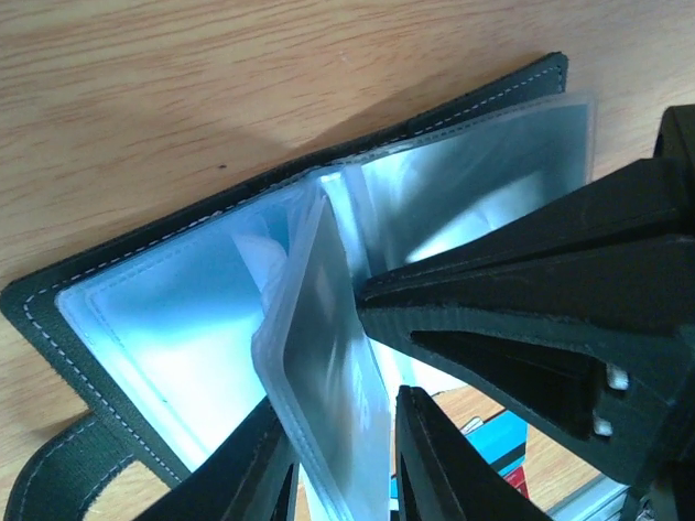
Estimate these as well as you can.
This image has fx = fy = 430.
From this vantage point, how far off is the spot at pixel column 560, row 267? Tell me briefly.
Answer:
Around 3.4 in.
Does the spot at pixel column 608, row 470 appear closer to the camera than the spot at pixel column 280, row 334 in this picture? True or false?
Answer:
false
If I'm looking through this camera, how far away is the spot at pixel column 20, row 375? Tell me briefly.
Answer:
Close to 4.0 in.
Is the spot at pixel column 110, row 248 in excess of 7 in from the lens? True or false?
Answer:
false
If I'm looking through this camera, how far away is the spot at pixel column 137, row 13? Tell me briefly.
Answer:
3.2 in, roughly.
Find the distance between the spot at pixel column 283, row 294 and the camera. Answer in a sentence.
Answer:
It's 3.0 in away.
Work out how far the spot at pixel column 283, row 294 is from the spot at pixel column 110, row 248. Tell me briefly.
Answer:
roughly 1.9 in
